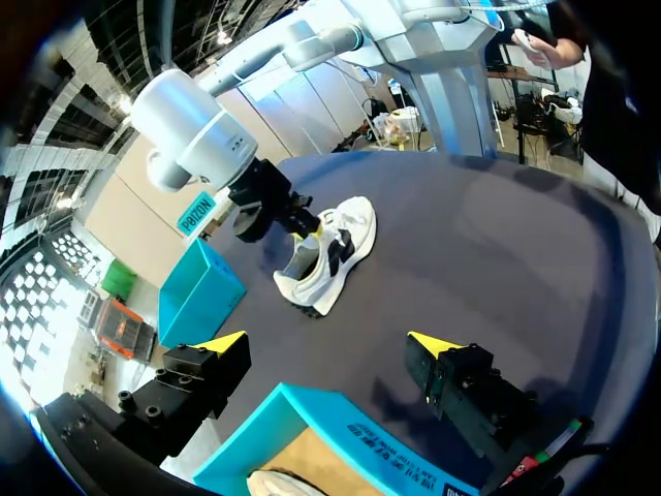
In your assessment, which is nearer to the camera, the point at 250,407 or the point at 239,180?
the point at 239,180

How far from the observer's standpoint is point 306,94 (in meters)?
2.13

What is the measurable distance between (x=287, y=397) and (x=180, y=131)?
1.089 feet

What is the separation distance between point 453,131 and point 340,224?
2.240 ft

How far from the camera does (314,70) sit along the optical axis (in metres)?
2.00

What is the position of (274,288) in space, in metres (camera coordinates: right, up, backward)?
(-0.141, -0.092, -0.552)

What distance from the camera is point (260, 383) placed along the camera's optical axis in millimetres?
391

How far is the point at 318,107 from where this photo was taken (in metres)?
2.29

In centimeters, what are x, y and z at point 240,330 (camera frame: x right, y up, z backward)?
(-23.6, -20.5, -52.5)

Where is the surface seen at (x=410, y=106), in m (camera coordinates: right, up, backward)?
(1.013, 1.806, -2.115)

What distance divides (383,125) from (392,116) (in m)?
0.17

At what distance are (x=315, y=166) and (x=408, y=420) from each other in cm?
91.8

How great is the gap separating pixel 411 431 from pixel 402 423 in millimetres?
21

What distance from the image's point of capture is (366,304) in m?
0.39

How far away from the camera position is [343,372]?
33.1 cm

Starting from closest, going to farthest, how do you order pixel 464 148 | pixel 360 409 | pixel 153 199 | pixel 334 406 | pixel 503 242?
1. pixel 334 406
2. pixel 360 409
3. pixel 503 242
4. pixel 464 148
5. pixel 153 199

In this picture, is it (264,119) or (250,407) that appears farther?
(264,119)

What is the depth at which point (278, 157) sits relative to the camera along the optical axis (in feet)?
7.44

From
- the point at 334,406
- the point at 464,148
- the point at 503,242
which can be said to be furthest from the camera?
the point at 464,148

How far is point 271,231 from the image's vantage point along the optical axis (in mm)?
743

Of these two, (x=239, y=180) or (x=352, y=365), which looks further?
(x=352, y=365)

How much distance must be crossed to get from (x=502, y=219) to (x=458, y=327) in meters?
0.23

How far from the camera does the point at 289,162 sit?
111.2 cm
